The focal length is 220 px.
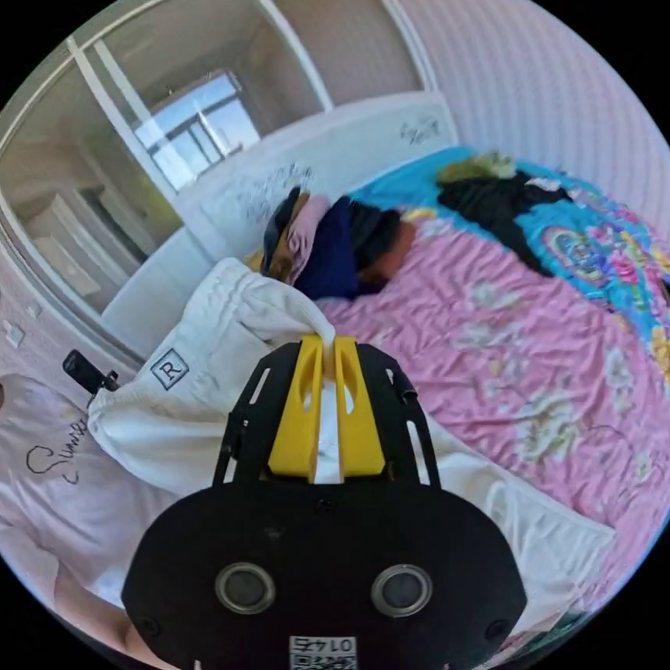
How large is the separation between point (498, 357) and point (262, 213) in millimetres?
1053

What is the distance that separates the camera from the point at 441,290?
48.6cm

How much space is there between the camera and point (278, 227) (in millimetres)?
481

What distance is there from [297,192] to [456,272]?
480 mm

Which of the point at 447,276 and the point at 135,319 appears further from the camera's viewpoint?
the point at 135,319

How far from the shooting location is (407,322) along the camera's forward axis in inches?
19.44

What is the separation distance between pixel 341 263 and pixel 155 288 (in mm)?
1152

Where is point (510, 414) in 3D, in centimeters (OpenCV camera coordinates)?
(32.4, 14.3, 31.2)

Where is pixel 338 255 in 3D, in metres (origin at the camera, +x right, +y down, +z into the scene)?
(0.009, -0.188, 0.496)

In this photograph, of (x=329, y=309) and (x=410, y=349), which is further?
(x=329, y=309)

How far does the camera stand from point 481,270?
1.560 ft

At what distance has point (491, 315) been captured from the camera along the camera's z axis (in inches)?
15.94

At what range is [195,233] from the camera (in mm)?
820

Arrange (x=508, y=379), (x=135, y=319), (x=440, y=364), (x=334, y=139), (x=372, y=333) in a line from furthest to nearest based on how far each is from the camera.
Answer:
(x=135, y=319) > (x=334, y=139) > (x=372, y=333) > (x=440, y=364) > (x=508, y=379)

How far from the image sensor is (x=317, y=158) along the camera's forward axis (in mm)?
830

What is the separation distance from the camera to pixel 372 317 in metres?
0.54

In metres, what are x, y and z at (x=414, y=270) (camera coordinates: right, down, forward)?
(0.211, -0.170, 0.548)

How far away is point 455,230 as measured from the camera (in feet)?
1.96

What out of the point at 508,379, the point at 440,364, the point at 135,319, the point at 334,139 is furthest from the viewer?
the point at 135,319

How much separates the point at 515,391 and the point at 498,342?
10.5 centimetres

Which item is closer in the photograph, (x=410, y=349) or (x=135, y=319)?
(x=410, y=349)

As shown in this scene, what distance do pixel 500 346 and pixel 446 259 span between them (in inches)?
11.03

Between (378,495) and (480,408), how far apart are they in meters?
0.41
